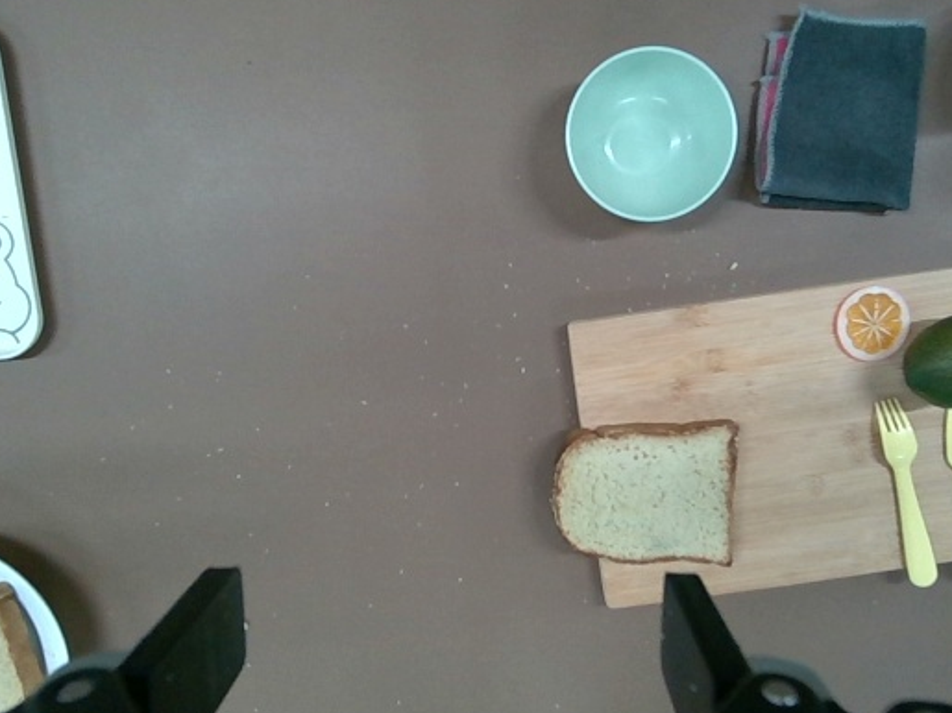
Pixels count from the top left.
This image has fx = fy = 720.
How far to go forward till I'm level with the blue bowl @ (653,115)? Estimated 15.2in.
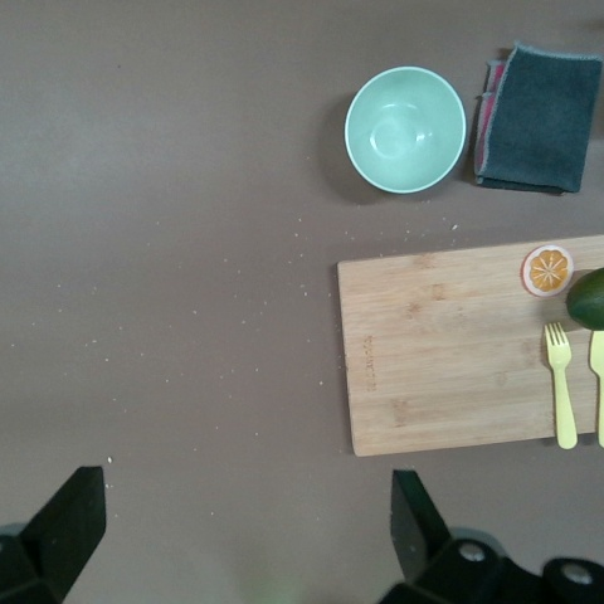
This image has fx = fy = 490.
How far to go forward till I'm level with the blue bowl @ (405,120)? Estimated 14.6in.
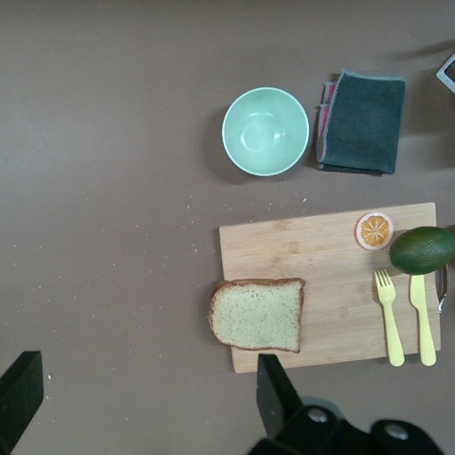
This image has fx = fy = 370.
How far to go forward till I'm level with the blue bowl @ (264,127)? Estimated 15.5in.
